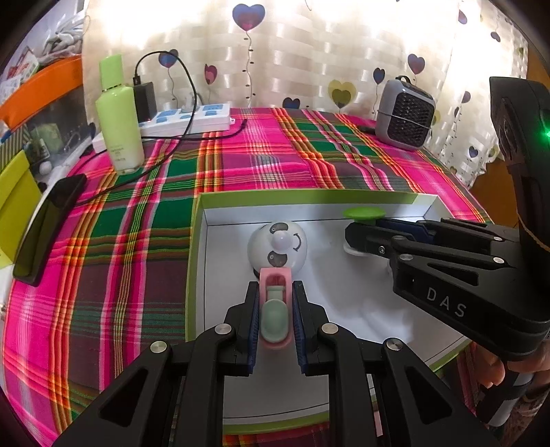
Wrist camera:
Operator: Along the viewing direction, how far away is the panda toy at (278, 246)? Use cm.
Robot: 13.6 cm
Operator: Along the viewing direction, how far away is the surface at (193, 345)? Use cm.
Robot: 6.7 cm
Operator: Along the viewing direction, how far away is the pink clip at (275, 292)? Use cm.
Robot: 11.5 cm
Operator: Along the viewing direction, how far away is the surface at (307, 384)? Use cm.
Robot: 10.0 cm
